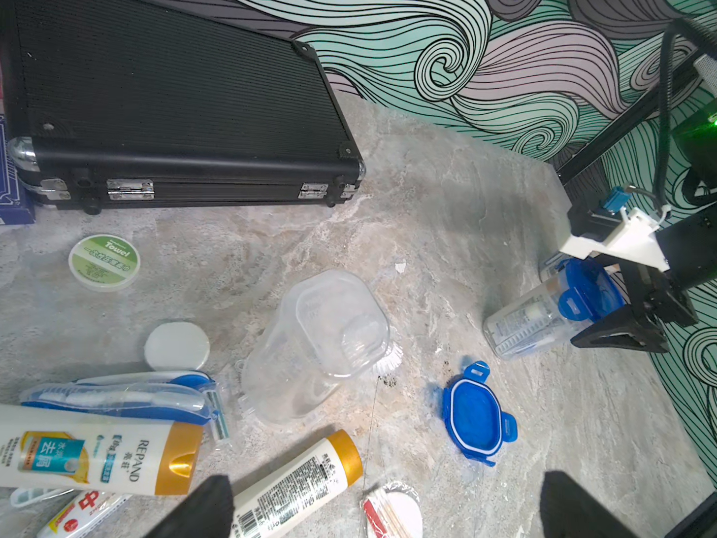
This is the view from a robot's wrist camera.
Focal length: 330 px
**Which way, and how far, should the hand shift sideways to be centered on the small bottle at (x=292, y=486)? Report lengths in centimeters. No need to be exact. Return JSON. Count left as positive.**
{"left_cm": 7}

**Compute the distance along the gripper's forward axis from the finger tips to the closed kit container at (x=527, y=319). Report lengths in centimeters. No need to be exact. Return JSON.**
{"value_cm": 29}

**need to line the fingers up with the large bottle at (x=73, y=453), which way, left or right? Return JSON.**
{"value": "left"}

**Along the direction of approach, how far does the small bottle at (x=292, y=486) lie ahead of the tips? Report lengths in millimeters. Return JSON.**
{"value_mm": 108}

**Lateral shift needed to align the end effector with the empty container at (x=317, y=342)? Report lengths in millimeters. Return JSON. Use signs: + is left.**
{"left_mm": 40}

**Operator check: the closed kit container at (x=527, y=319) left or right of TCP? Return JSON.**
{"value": "right"}

